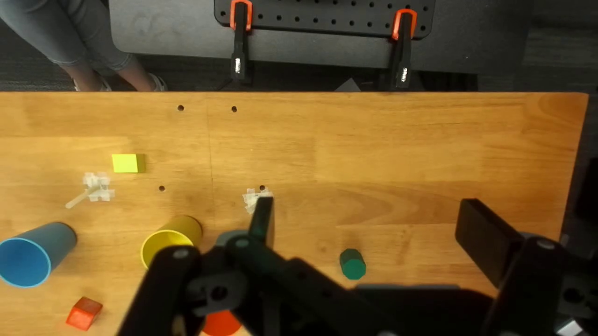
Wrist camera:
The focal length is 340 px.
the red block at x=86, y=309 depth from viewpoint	0.568 m
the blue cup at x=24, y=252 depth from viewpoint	0.519 m
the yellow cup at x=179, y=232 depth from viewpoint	0.496 m
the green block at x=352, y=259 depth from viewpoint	0.553 m
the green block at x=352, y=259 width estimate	0.038 m
